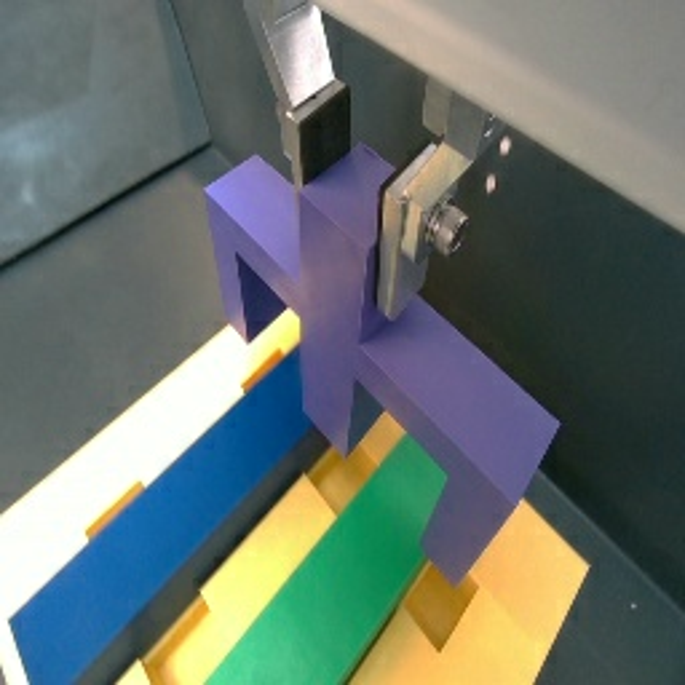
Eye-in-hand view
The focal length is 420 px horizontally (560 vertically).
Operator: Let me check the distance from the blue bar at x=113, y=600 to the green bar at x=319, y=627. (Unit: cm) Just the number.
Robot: 8.9
